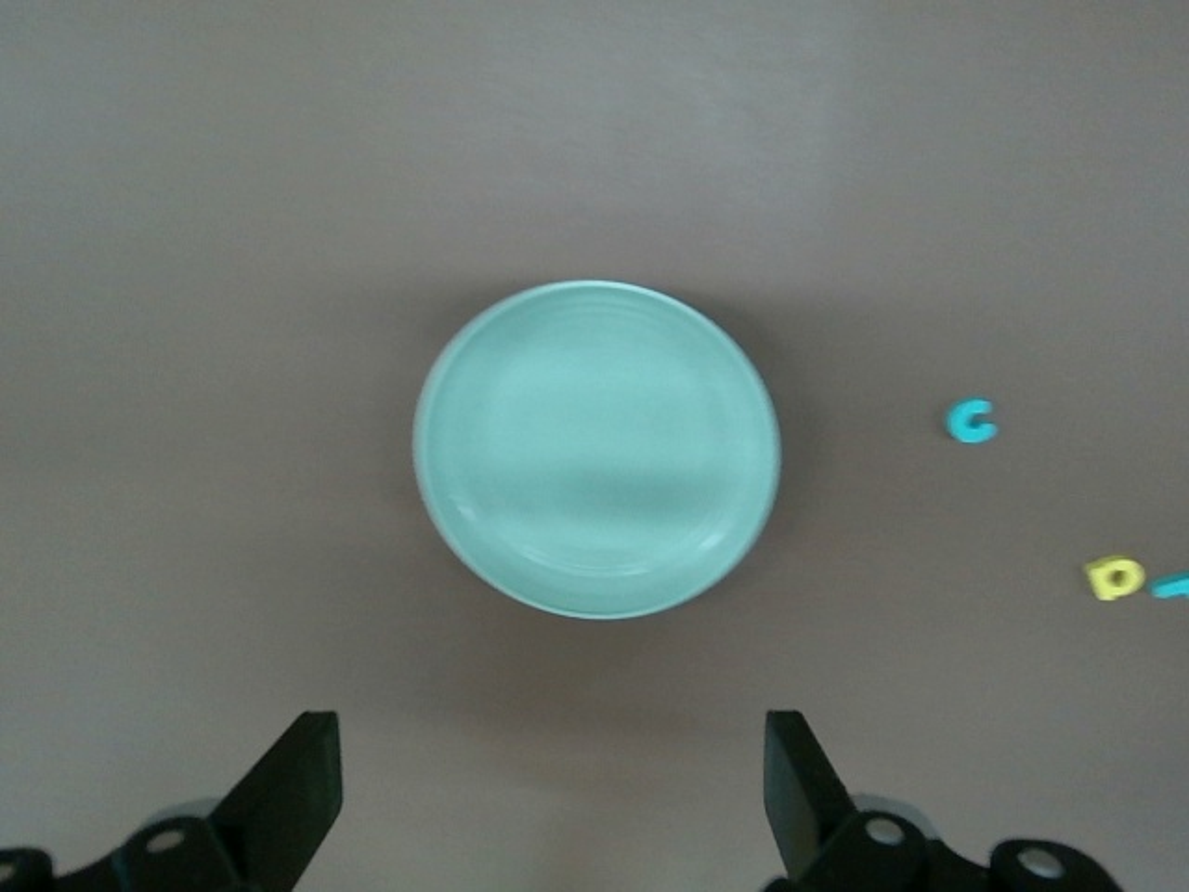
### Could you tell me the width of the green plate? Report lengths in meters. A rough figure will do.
0.20 m.

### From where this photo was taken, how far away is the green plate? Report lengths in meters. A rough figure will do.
0.41 m.

